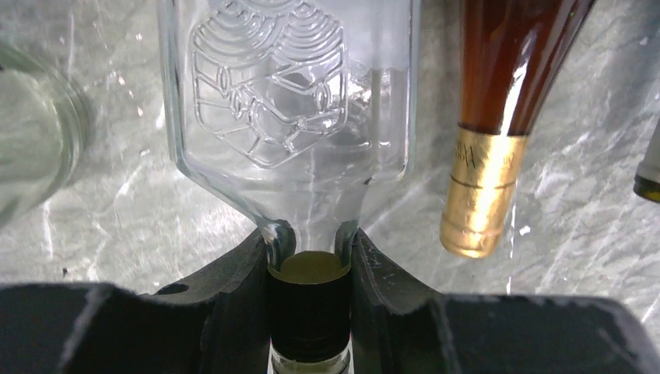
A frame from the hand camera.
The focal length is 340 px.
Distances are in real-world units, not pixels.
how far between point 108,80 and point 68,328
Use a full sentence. Taking depth into account, point 108,80 and point 68,328 are 6.5 inches apart.
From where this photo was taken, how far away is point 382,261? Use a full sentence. The distance from the camera to point 382,261 is 3.8 inches.
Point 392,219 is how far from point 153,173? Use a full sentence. The 3D distance between point 153,173 and point 392,219 comes to 5.4 inches.
